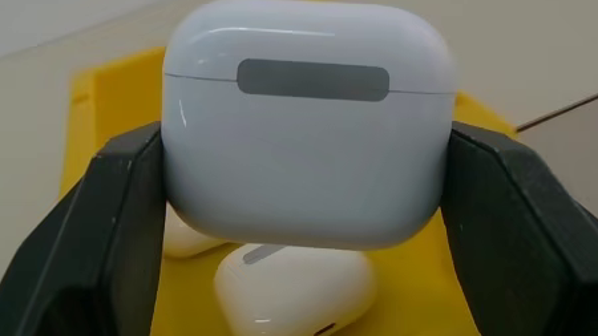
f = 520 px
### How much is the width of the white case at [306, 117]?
Side to side, the width of the white case at [306, 117] is about 1.9 inches.

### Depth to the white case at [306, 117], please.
In this image, the depth of the white case at [306, 117] is roughly 3.3 inches.

